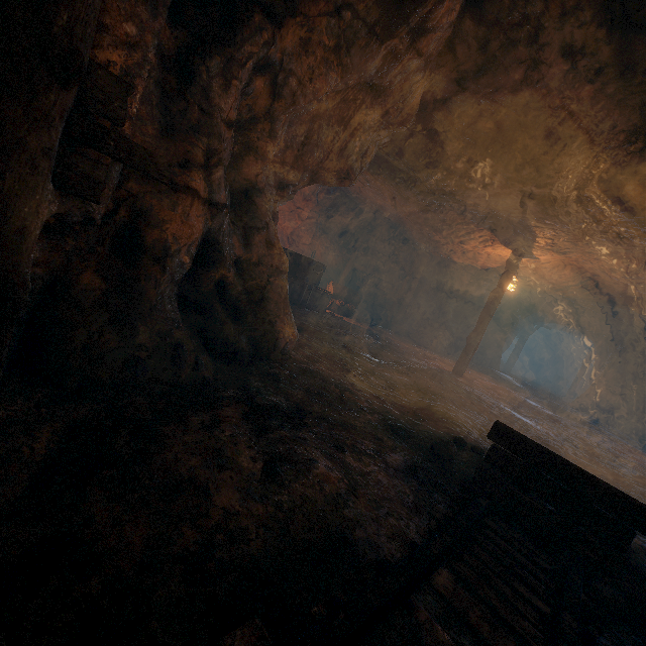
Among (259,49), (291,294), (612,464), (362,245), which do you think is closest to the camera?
(259,49)

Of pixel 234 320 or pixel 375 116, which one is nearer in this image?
pixel 234 320

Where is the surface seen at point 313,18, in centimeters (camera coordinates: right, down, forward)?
(-10, -333, 353)

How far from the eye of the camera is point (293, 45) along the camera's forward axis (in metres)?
3.79

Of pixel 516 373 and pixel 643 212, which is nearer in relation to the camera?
pixel 643 212

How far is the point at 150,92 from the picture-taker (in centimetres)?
296

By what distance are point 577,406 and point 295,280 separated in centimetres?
1750

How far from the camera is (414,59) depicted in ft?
14.5

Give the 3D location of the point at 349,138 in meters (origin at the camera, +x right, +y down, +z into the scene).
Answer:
(0.49, -3.38, 5.93)

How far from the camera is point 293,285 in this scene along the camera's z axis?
39.1 feet

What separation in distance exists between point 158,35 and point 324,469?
3364 mm

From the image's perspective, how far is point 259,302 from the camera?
4.64m

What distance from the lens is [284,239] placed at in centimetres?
1605

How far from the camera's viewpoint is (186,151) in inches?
131

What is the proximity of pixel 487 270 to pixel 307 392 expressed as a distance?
15.7 m

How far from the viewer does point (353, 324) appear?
13.3 meters

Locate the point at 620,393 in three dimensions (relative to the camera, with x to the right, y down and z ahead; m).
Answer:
(15.24, 3.60, 16.56)

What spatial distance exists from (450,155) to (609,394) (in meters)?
17.5

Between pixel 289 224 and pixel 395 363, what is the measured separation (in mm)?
9763

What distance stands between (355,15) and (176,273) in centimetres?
360

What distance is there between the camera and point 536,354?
2700 centimetres

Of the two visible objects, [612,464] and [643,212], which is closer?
[643,212]

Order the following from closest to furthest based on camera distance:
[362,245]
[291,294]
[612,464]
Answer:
[612,464] < [291,294] < [362,245]
